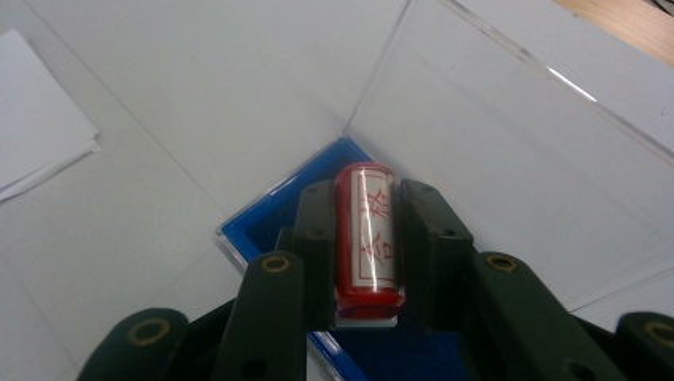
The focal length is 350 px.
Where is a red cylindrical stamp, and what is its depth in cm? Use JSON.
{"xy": [371, 297], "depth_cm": 8.9}
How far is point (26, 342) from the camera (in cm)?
15.4
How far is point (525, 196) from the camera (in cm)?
20.1
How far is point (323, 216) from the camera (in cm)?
8.7
